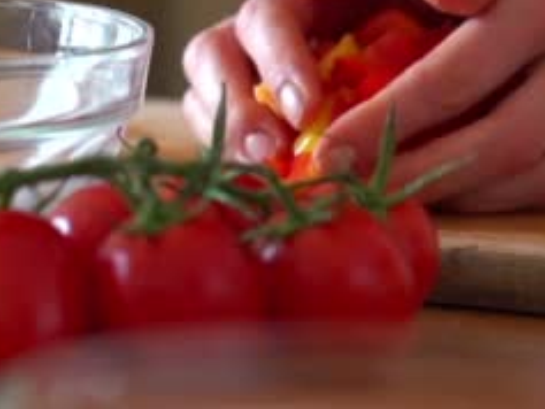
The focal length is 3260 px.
Question: Estimate the camera's range to the tomato at pixel (178, 276). (in cm)
Answer: Around 88.8 centimeters.

Question: How long is the tomato at pixel (178, 276) in actual size in cm?
Answer: My estimate is 4.5 centimeters.

Question: Work out how far the cluster of tomato at pixel (171, 251) is from the tomato at pixel (178, 276). (in cm)
Answer: Estimated: 0.7 centimeters.

Question: What's the distance from my viewpoint to the cluster of tomato at pixel (171, 251) in cm?
Answer: The cluster of tomato at pixel (171, 251) sits about 89.0 centimeters away.

